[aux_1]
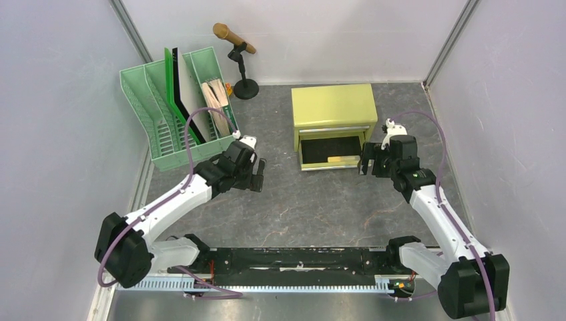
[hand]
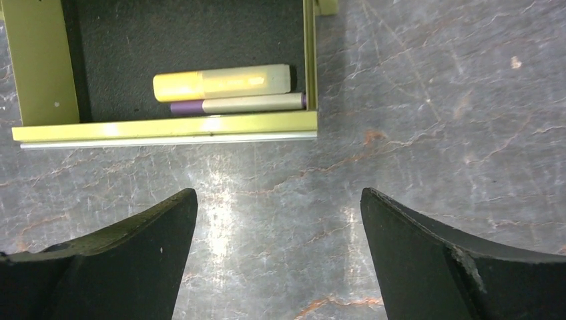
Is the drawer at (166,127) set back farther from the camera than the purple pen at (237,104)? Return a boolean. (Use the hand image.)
False
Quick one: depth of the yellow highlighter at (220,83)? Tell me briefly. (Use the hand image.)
0.239 m.
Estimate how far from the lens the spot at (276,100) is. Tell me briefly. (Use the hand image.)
Around 0.240 m.
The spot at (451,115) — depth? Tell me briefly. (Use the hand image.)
It's 0.240 m away.
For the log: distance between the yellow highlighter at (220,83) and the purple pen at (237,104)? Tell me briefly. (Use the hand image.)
~0.022 m
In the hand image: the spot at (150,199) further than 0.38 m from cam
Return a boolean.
False
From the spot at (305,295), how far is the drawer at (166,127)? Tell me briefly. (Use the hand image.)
It comes to 0.192 m.
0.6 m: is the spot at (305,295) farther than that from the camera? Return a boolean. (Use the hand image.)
False
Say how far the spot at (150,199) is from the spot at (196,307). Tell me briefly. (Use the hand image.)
Roughly 0.116 m in a straight line.
